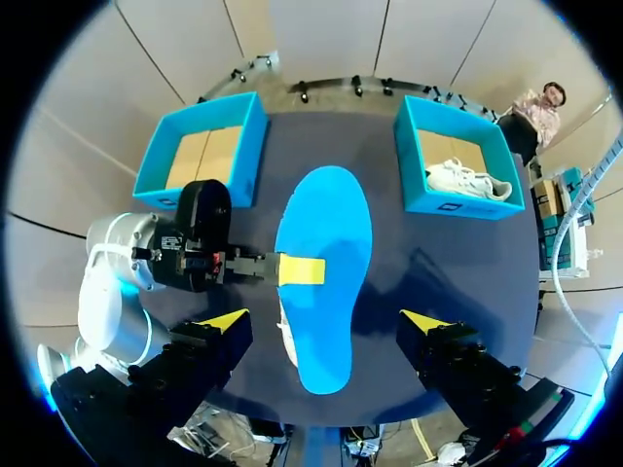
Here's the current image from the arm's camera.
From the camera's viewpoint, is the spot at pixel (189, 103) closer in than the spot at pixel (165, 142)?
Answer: no
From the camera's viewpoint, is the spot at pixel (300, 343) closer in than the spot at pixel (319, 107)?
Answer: yes
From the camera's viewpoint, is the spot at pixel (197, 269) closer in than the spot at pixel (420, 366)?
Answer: no
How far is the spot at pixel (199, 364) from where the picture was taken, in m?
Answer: 0.053
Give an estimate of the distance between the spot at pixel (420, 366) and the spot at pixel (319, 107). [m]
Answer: 1.824
